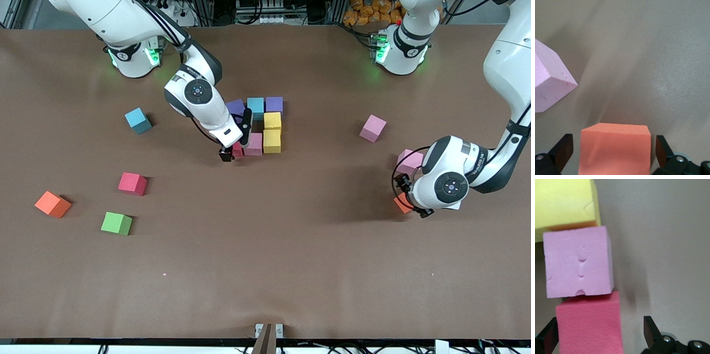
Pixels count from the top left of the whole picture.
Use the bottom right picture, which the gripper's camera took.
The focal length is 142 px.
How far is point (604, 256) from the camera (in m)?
0.125
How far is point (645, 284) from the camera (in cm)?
18.4
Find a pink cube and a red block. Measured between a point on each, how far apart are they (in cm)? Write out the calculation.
Pink cube: at (578, 263), depth ≈ 12.6 cm
Red block: at (589, 327), depth ≈ 12.0 cm
Offset across the image ≈ 5.6 cm
Depth offset = 12.6 - 12.0 = 0.6 cm
Straight-line distance = √(offset across the image² + depth offset²) = √(5.6² + 0.6²) = 5.6 cm
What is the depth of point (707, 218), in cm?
18.1
